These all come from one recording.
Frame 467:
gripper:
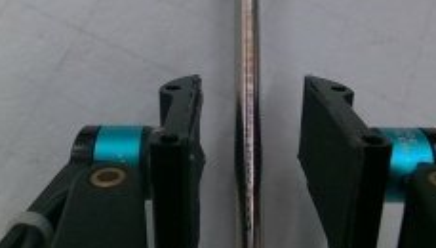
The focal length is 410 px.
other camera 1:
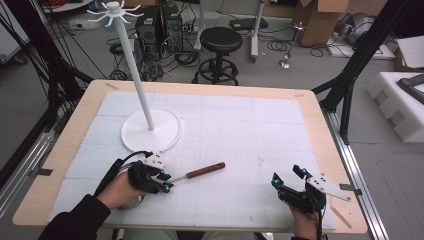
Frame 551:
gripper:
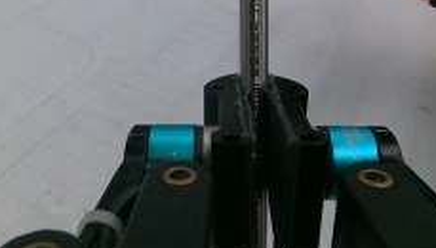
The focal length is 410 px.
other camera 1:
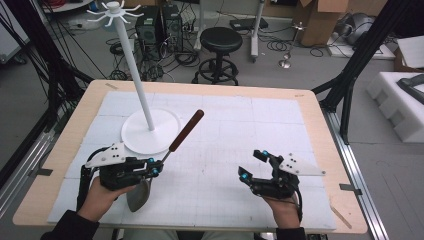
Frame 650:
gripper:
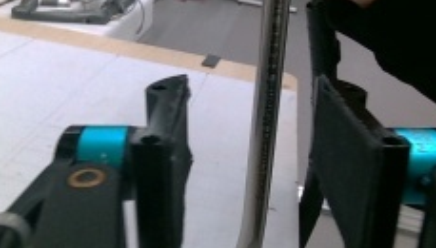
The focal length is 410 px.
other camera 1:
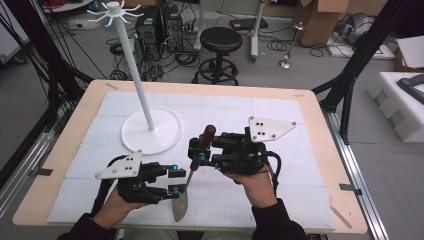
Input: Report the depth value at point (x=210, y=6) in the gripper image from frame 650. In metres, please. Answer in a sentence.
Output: The photo places point (x=210, y=6) in the gripper image from frame 650 at a depth of 3.121 metres.
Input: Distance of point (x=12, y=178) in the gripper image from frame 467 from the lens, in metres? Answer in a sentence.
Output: From where the picture was taken, point (x=12, y=178) in the gripper image from frame 467 is about 0.111 metres away.
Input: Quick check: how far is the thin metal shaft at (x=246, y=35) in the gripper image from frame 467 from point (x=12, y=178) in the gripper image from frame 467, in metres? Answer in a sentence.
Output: In the real scene, the thin metal shaft at (x=246, y=35) in the gripper image from frame 467 and point (x=12, y=178) in the gripper image from frame 467 are separated by 0.073 metres, point to point.
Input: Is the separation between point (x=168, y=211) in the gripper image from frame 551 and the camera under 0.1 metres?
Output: Yes.
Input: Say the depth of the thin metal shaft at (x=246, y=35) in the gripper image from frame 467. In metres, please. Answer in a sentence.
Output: The camera depth at the thin metal shaft at (x=246, y=35) in the gripper image from frame 467 is 0.096 metres.
